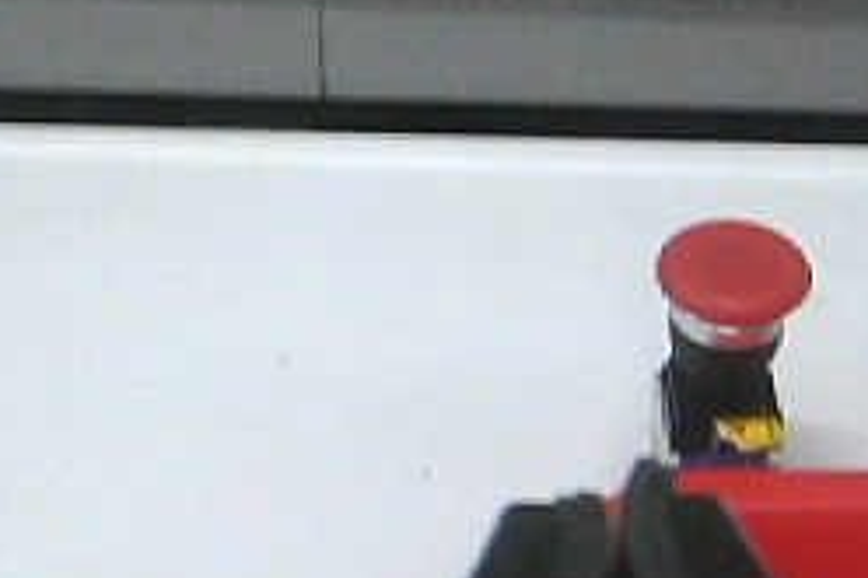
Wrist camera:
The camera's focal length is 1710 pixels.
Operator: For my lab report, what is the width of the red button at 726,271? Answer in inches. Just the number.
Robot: 1.5
